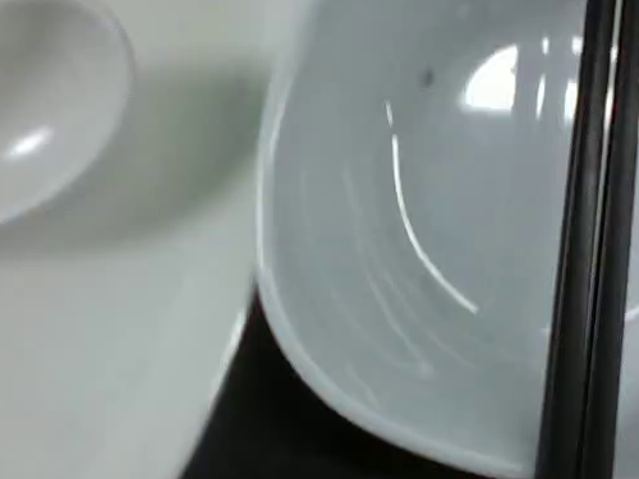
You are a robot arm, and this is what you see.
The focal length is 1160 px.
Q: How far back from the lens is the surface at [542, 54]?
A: 24.4 centimetres
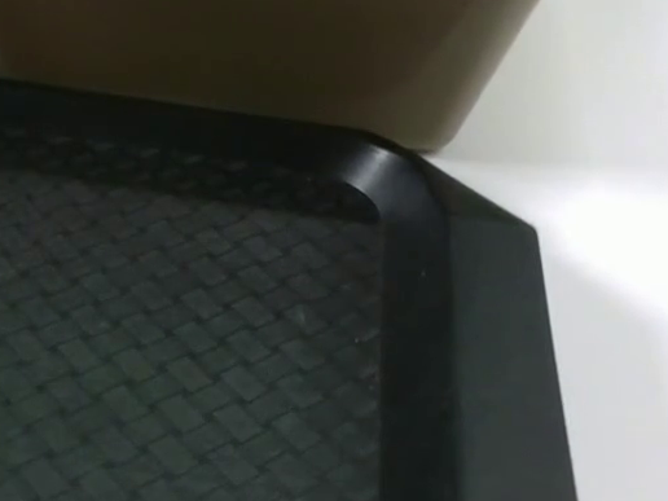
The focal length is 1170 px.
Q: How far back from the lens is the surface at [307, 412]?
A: 31.0 centimetres
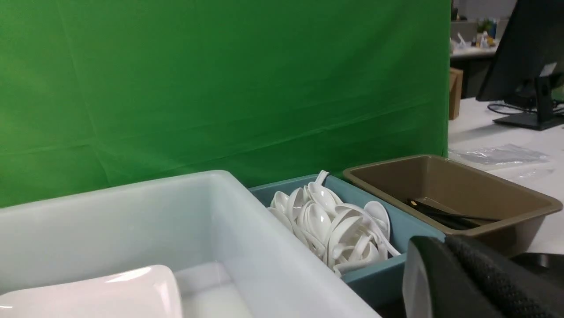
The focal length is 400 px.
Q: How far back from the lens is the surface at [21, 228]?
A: 51.8 centimetres
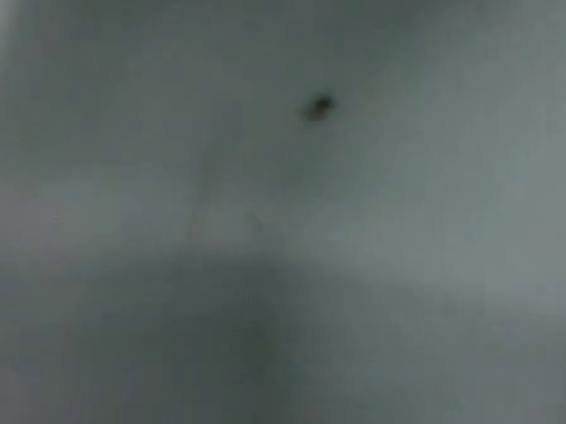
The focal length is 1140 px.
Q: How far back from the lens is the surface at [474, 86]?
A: 10.7 centimetres
